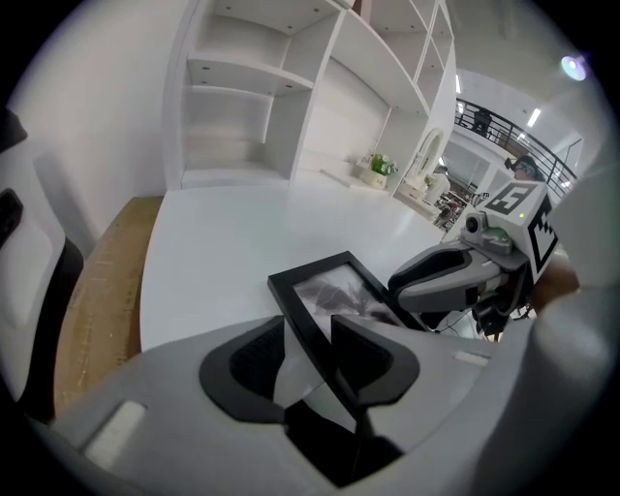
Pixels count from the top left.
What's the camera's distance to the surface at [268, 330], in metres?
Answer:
0.086 m.
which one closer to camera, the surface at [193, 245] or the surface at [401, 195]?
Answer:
The surface at [193, 245].
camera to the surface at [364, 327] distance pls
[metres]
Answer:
0.082 m.
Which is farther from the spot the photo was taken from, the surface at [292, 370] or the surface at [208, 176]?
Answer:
The surface at [208, 176].
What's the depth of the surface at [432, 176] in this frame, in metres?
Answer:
1.637 m.
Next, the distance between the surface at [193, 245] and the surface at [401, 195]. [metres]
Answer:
1.660 m.
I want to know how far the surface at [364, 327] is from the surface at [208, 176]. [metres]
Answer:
0.386 m.
